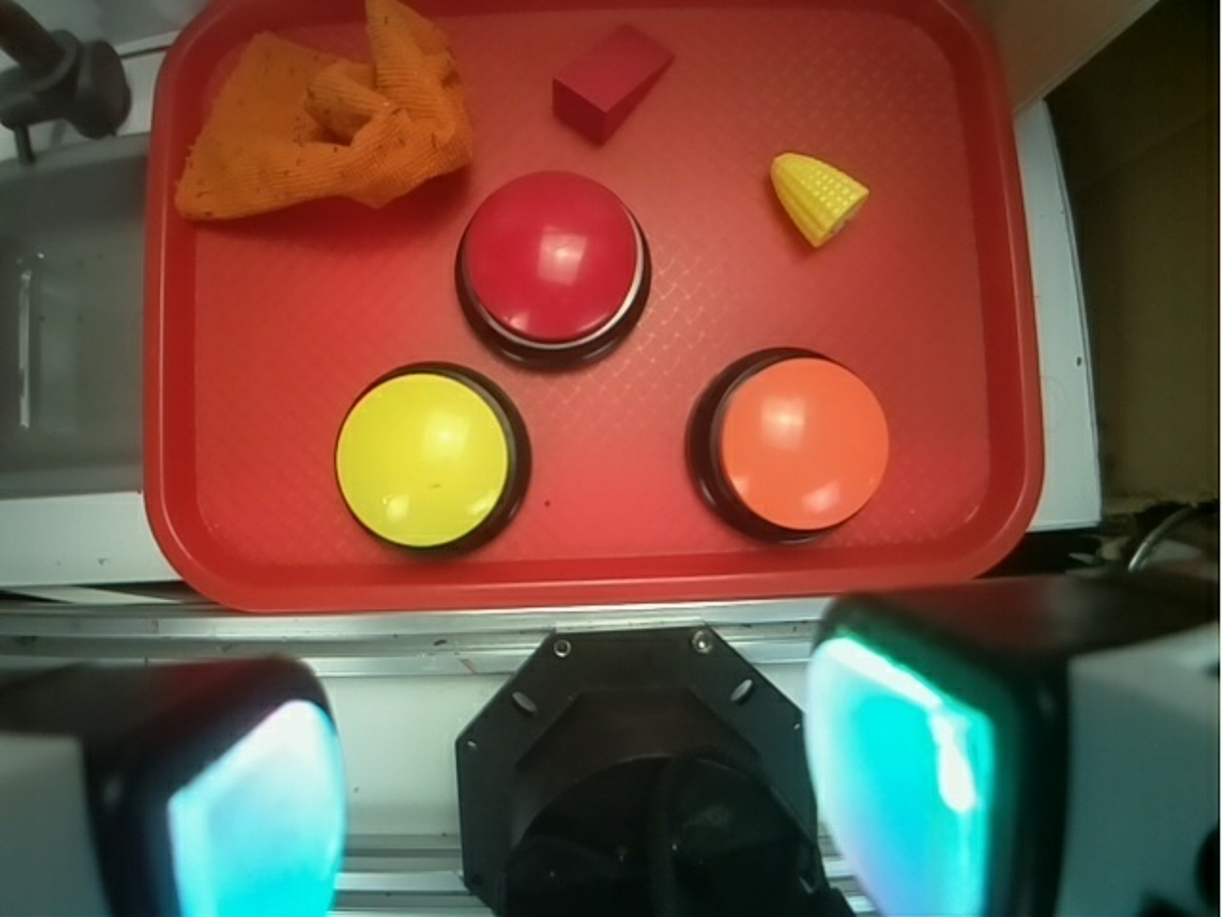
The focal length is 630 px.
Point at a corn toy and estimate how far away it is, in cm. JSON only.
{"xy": [820, 197], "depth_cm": 26.3}
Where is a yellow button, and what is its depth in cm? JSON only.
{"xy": [430, 461], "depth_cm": 24.6}
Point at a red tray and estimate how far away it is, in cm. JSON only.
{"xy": [251, 537], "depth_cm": 27.8}
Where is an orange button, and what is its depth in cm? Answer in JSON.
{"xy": [800, 440], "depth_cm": 25.1}
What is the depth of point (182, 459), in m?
0.272
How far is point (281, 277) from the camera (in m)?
0.283
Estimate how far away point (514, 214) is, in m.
0.251
